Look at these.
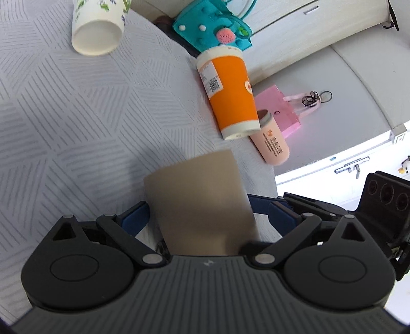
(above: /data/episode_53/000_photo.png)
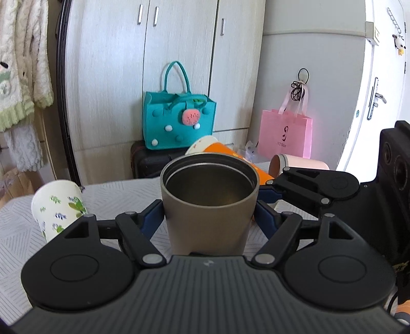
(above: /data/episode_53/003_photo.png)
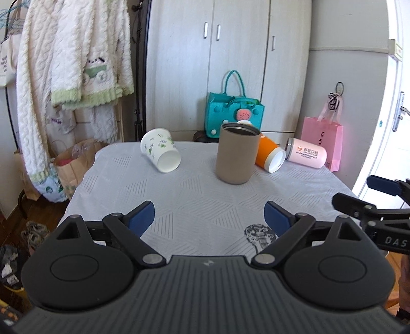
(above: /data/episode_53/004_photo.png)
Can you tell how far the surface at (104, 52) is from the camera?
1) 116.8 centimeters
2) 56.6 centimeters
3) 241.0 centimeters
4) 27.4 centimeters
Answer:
2)
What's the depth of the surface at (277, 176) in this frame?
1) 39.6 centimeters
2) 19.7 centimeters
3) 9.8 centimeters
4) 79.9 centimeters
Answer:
1)
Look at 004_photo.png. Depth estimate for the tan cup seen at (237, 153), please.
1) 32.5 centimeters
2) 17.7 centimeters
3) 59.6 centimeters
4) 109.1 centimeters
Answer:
1)
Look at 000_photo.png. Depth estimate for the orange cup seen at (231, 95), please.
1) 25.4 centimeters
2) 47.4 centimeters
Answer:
1)
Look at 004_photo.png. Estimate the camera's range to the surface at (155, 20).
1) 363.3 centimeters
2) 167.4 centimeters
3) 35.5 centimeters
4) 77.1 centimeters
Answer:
4)
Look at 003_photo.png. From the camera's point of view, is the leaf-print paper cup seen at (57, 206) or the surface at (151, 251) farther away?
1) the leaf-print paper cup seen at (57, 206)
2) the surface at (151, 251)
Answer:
1)
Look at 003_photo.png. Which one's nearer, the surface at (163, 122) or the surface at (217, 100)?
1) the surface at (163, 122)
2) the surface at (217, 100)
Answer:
1)
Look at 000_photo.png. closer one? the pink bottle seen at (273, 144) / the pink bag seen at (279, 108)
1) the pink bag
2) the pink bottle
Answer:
2)
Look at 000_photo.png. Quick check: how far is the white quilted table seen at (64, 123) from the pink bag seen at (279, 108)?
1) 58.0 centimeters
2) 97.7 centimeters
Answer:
2)
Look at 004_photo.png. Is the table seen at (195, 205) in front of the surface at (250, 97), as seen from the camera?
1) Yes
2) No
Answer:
1)
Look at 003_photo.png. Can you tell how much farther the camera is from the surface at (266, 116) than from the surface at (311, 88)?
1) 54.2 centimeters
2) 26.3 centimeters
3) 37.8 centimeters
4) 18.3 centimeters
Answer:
4)
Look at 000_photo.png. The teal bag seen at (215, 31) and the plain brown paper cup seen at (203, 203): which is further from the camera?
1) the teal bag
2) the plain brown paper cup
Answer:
1)
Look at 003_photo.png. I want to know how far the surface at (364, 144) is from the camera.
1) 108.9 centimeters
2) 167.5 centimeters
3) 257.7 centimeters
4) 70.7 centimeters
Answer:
4)
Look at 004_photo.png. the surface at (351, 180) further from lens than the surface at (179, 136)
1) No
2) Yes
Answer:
1)
